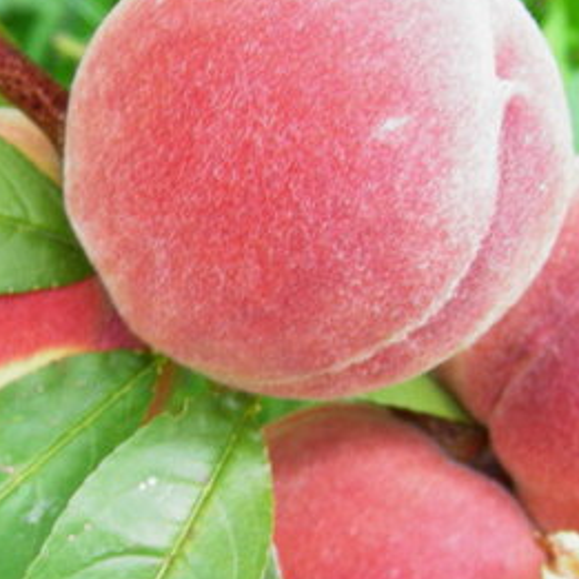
Q: Checking: how far is the peach seen at (318, 149) from my camera right now?
A: Approximately 23.5cm.
Q: How do the spot at pixel (185, 107) and the spot at pixel (495, 526) compare, which is closer to the camera?
A: The closer one is the spot at pixel (185, 107).
Q: Tell me the distance between the camera and the spot at pixel (176, 5).
A: The camera is 24.8cm from the spot at pixel (176, 5).
